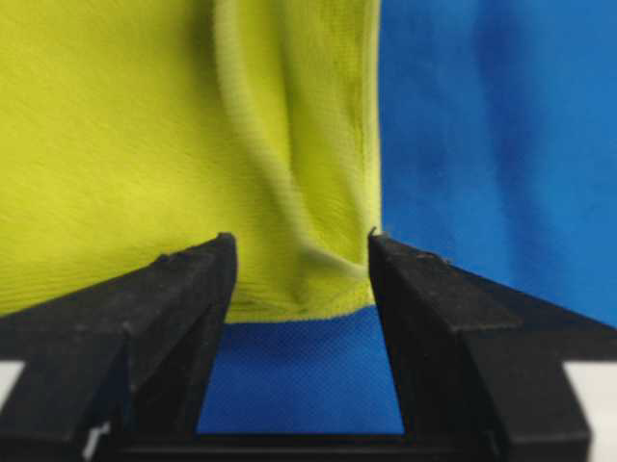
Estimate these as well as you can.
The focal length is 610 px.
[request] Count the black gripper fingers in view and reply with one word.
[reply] Two
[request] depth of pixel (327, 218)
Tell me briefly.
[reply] Around 18.3 cm.
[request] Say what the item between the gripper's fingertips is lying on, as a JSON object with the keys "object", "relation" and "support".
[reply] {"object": "yellow-green cloth", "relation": "on", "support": "blue surface"}
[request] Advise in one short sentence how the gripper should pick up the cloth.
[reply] Pinch a raised fold or the edge gently between the fingertips and lift slowly.
